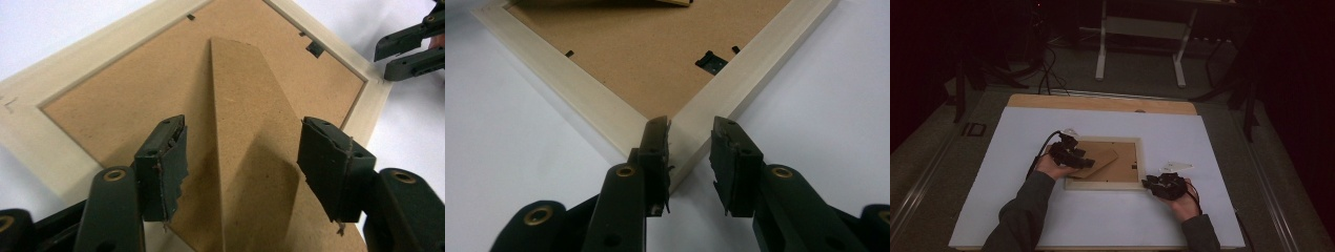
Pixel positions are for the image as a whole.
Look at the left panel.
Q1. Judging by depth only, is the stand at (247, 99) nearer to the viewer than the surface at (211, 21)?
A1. Yes

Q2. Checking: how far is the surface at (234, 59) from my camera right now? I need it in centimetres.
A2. That's 17cm.

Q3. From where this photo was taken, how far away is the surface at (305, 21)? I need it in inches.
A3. Maybe 9in.

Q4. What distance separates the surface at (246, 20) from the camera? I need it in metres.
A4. 0.20m, roughly.

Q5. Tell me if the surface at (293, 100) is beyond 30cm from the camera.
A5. No

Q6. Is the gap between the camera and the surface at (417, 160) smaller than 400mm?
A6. Yes

